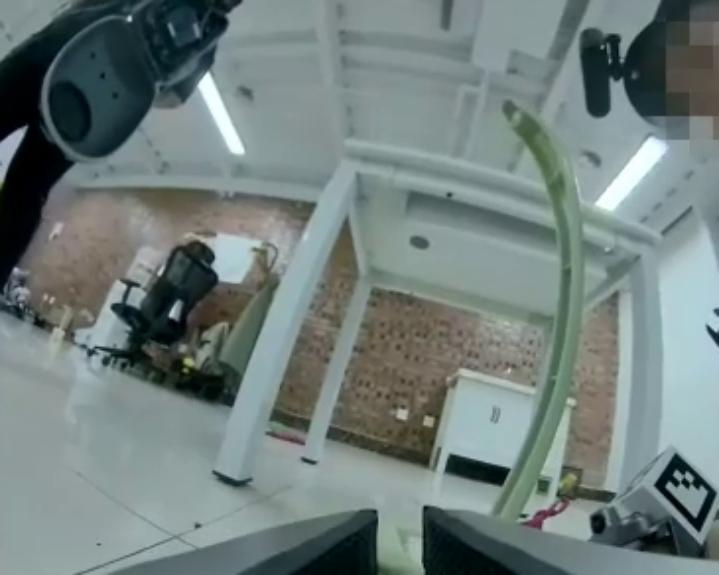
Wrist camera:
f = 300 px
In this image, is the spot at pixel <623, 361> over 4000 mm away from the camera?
Nope.
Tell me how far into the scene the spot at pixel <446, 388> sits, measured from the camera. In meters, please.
It's about 2.487 m away.
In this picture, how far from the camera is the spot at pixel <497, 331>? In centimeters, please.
The camera is 272.0 cm from the spot at pixel <497, 331>.
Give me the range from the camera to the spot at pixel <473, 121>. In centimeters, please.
Estimated at 233.1 cm.
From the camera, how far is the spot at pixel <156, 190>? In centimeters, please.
About 421.9 cm from the camera.
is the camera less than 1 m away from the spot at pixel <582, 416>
Nope.
